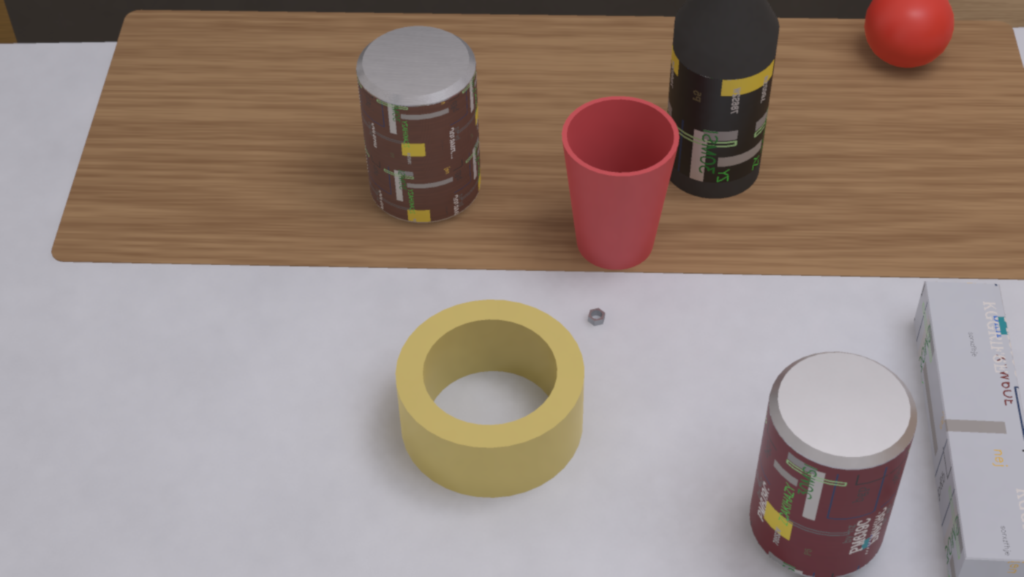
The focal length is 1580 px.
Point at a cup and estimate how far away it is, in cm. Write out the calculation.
Pixel: (615, 198)
Edges: (589, 261), (630, 96)
Size in the image = sqrt((630 - 589)^2 + (261 - 96)^2) = 170 px
True size ≈ 10.7 cm
Depth = focal length * true size / size in the image = 1580 * 10.7 / 170 = 99.4 cm
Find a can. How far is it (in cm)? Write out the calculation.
Pixel: (830, 463)
Edges: (761, 445), (899, 484)
Size in the image = sqrt((899 - 761)^2 + (484 - 445)^2) = 143 px
True size ≈ 7.2 cm
Depth = focal length * true size / size in the image = 1580 * 7.2 / 143 = 79.6 cm
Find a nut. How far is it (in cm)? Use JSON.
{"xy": [596, 313], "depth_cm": 97.7}
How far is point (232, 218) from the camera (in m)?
1.038
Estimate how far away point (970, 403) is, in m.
0.882
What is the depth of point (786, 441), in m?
0.783
